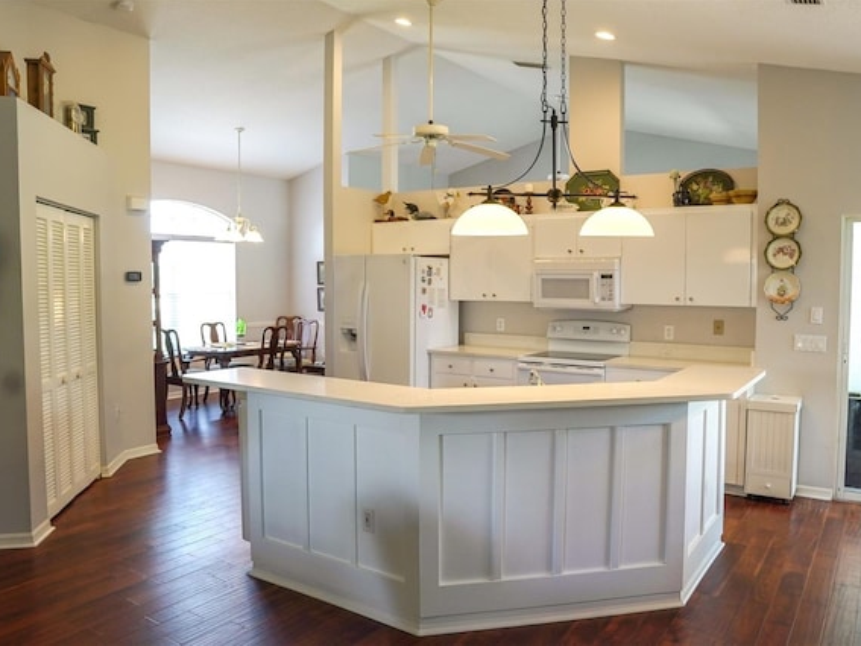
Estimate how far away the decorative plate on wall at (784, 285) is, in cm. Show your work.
Edge pixels: (763, 287), (800, 287)
Physical span ≈ 26.0 cm
Apparent span = 800 − 763 = 37 px
Focal length ≈ 650 px
Depth = focal length × physical span ÷ apparent span = 650 × 26.0 ÷ 37 = 456.8 cm
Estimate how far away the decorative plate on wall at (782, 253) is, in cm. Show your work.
Edge pixels: (764, 253), (801, 253)
Physical span ≈ 25.8 cm
Apparent span = 801 − 764 = 37 px
Depth = focal length × physical span ÷ apparent span = 650 × 25.8 ÷ 37 = 453.2 cm
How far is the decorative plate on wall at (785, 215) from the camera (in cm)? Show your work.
Edge pixels: (764, 218), (802, 218)
Physical span ≈ 26.2 cm
Apparent span = 802 − 764 = 38 px
Depth = focal length × physical span ÷ apparent span = 650 × 26.2 ÷ 38 = 448.2 cm
